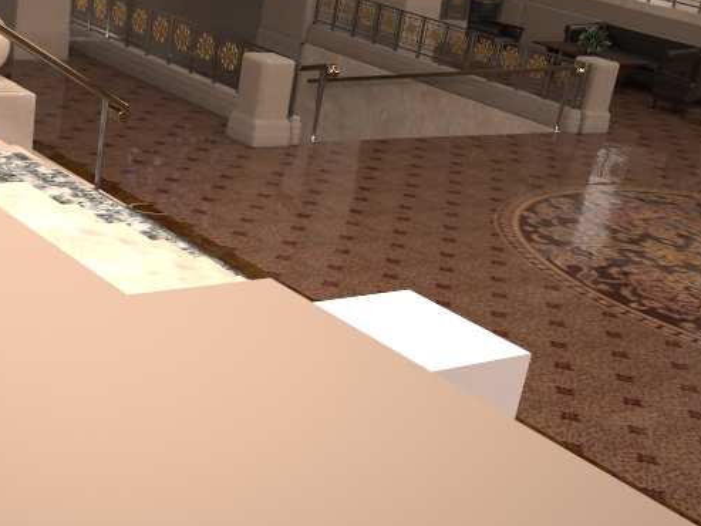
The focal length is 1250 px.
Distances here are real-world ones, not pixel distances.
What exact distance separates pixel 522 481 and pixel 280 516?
0.93 meters

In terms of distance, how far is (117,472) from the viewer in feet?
12.3

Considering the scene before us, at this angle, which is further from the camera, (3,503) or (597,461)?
(597,461)

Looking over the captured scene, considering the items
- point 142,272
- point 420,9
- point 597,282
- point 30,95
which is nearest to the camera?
point 142,272

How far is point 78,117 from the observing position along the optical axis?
12.2 meters

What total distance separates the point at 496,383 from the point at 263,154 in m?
6.59

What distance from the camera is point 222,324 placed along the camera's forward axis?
507 centimetres

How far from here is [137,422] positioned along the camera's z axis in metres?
4.10

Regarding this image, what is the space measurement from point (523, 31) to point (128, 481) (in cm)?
1870

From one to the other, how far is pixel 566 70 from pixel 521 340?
7.21 metres

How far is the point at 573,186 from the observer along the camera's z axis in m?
12.7

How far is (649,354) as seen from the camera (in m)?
8.50

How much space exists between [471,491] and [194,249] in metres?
4.26

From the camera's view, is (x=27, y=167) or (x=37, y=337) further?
(x=27, y=167)

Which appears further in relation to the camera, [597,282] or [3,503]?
[597,282]

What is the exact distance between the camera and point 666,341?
880cm

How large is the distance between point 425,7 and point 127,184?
8.90 metres

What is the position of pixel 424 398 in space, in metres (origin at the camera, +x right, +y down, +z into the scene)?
(0.28, 0.51, 4.71)

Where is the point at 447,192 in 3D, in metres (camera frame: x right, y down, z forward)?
(0.86, -0.62, 11.69)

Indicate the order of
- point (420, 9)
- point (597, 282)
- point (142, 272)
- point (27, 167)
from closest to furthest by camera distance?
point (142, 272) < point (27, 167) < point (597, 282) < point (420, 9)

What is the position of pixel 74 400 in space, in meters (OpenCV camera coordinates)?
(-0.94, 0.46, 4.18)

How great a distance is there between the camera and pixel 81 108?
12.5m

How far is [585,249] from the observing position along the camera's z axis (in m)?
10.7
